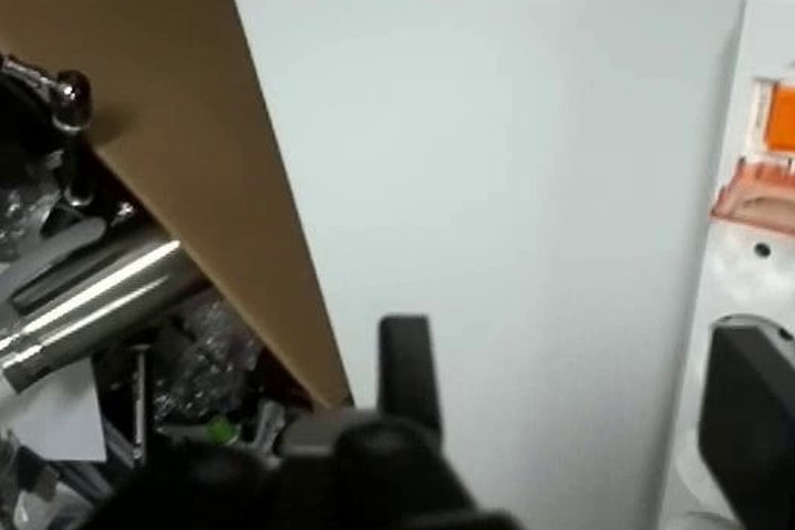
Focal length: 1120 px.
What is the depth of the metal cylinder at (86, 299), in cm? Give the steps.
Actual span ≈ 8.4 cm
Endpoints: (65, 258), (109, 342)
Apparent span = √((109 - 65)² + (342 - 258)²) = 95 px
Depth = focal length × actual span / apparent span = 1120 × 8.4 / 95 = 99.0 cm
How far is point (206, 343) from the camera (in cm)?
111.9
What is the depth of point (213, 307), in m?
1.091
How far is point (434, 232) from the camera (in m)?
0.491
